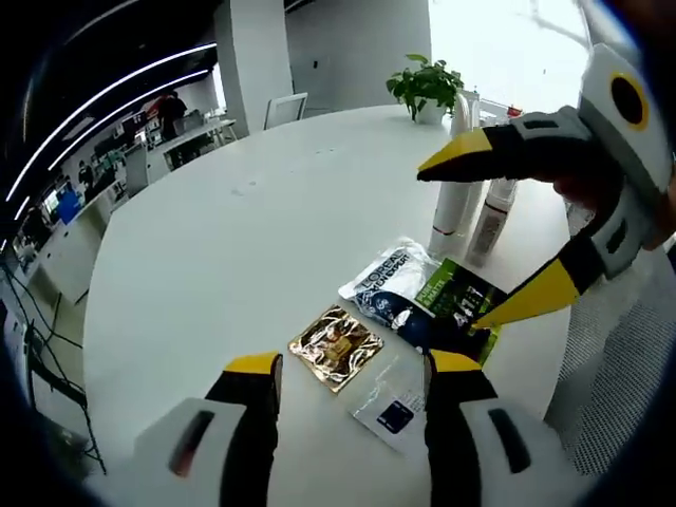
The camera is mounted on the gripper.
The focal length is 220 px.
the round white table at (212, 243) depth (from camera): 12.0 in
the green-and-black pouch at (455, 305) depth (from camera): 7.8 in
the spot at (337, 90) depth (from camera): 99.5 in
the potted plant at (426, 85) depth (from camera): 26.1 in
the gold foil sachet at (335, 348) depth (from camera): 7.3 in
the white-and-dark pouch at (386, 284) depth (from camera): 8.9 in
